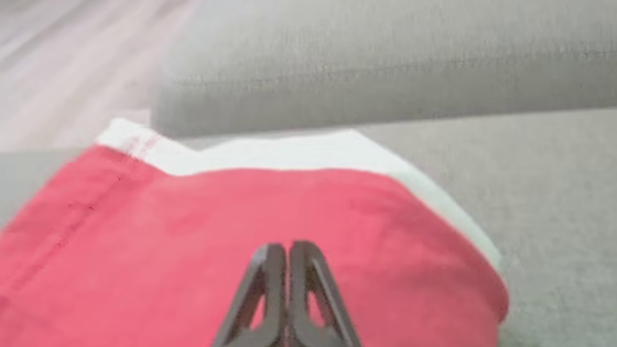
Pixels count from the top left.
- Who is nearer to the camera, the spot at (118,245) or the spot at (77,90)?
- The spot at (118,245) sits closer.
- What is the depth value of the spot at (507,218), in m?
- Roughly 0.218 m.
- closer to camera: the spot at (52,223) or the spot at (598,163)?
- The spot at (52,223) is closer.
